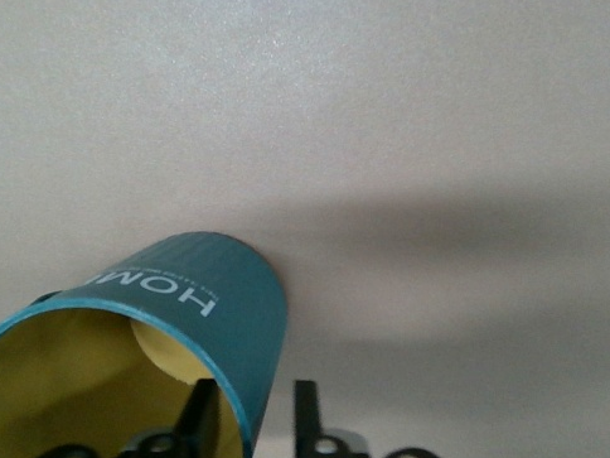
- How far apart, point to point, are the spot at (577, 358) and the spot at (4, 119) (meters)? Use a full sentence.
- The actual distance between the spot at (577, 358) and the spot at (4, 119) is close to 0.272 m.
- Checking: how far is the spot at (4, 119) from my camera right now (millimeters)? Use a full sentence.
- The depth of the spot at (4, 119) is 213 mm.
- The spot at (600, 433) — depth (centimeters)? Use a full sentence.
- Measured from the camera, the spot at (600, 433) is 21.6 cm away.
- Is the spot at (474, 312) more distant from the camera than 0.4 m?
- No.
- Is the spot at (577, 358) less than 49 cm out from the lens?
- Yes.
